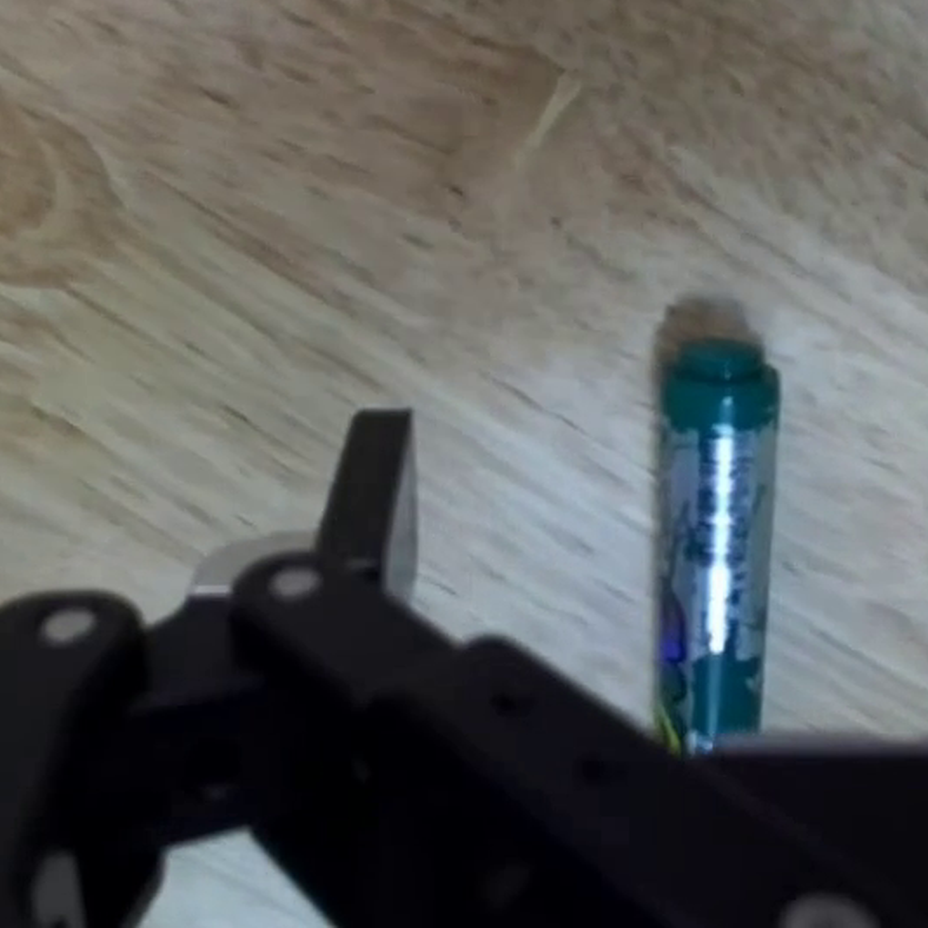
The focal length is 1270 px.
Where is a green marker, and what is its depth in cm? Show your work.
Pixel: (718, 546)
Edges: (654, 542), (772, 547)
Apparent size = √((772 − 654)² + (547 − 542)²) = 118 px
Physical size ≈ 2.0 cm
Depth = focal length × physical size ÷ apparent size = 1270 × 2.0 ÷ 118 = 21.5 cm
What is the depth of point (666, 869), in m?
0.074
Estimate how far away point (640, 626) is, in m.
0.231
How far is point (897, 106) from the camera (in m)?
0.214
